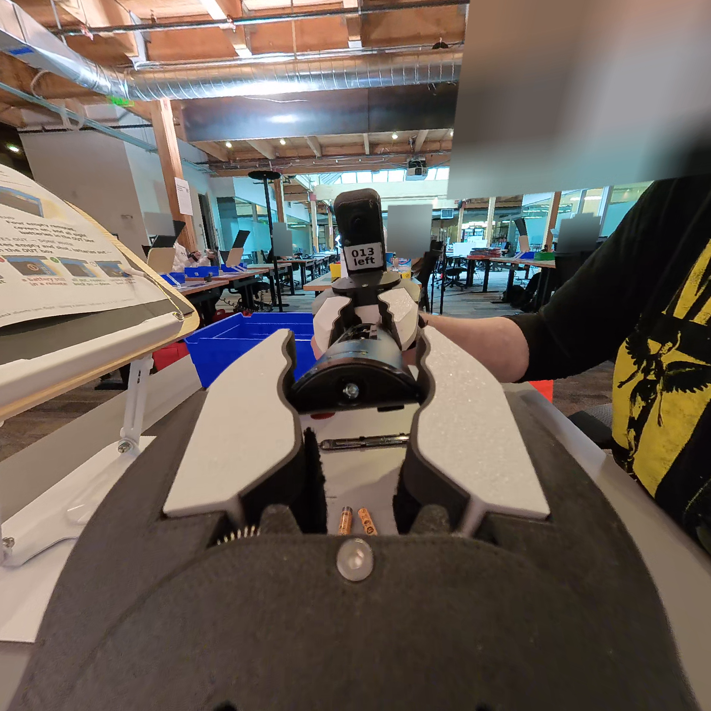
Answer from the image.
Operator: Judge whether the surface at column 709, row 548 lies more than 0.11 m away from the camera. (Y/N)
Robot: Y
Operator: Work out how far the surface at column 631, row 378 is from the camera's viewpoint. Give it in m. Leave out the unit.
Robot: 0.34
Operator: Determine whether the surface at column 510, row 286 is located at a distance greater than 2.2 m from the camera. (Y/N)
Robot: Y
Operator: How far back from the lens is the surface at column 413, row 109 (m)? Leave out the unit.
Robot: 3.63
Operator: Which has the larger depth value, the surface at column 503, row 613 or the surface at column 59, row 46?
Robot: surface at column 59, row 46
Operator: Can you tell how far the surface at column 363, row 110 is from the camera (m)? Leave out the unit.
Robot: 3.69
